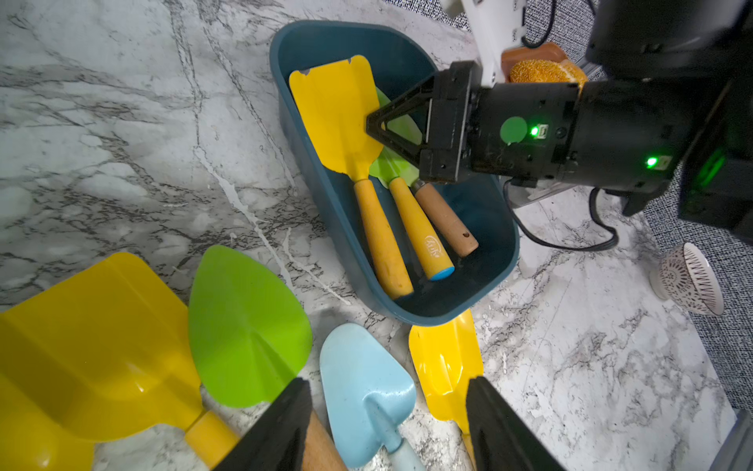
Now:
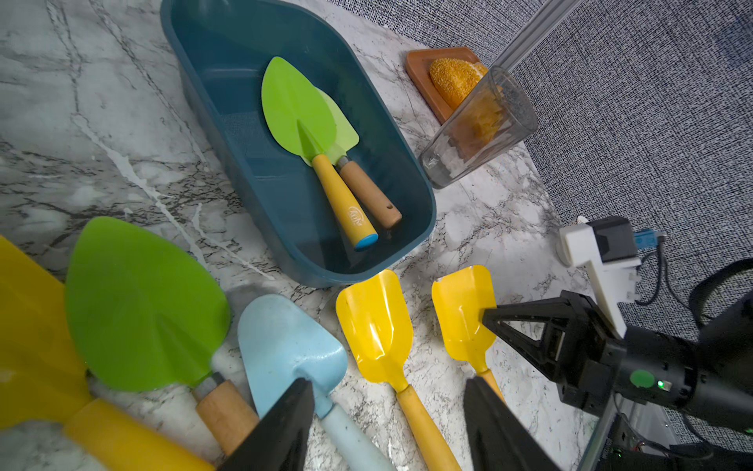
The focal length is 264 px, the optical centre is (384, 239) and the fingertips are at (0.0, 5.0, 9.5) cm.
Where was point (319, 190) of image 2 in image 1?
[396, 214]
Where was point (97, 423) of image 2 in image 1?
[207, 432]
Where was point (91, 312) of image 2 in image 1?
[206, 332]
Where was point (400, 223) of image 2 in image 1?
[477, 253]
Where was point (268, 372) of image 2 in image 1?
[344, 399]
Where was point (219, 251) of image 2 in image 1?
[304, 275]
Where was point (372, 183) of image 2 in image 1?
[448, 208]
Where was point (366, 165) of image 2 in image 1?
[442, 186]
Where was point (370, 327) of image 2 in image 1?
[440, 365]
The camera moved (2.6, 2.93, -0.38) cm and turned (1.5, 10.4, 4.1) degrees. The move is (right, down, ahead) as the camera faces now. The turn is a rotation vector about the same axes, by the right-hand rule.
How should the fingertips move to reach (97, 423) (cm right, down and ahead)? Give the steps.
Match in image 1: (207, 432)
Lens distortion: small
Without the rotation = (207, 432) rotated by (-1.5, -10.4, -4.1) degrees = (140, 491)
Disparity in y = 491 − 423 = 68 px
Pixels from centre = 491 − 239 = 252 px
Depth = (focal length × move down − pixels from centre × move ahead) / disparity = (264 × 2.93 − 252 × (-0.38)) / 68 = (773.52 − (-95.76)) / 68 = 869.28 / 68 = 12.8 cm
Right of the camera ≈ -14.0 cm
Down from the camera ≈ 8.3 cm
Offset = (right, down, depth) − fingertips = (-14.0, 8.3, 12.8) − (0.0, 5.0, 9.5) = (-14.0, 3.3, 3.3) cm
Between the fingers? no
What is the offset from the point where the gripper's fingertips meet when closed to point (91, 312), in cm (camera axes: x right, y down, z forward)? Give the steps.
Match in image 1: (206, 332)
Lens distortion: small
Without the rotation = (206, 332) rotated by (-1.5, -10.4, -4.1) degrees = (132, 372)
Disparity in y = 372 − 312 = 60 px
Pixels from centre = 372 − 239 = 133 px
Depth = (focal length × move down − pixels from centre × move ahead) / disparity = (264 × 2.93 − 133 × (-0.38)) / 60 = (773.52 − (-50.54)) / 60 = 824.06 / 60 = 13.7 cm
Right of the camera ≈ -15.3 cm
Down from the camera ≈ 3.5 cm
Offset = (right, down, depth) − fingertips = (-15.3, 3.5, 13.7) − (0.0, 5.0, 9.5) = (-15.3, -1.5, 4.2) cm
Between the fingers? no
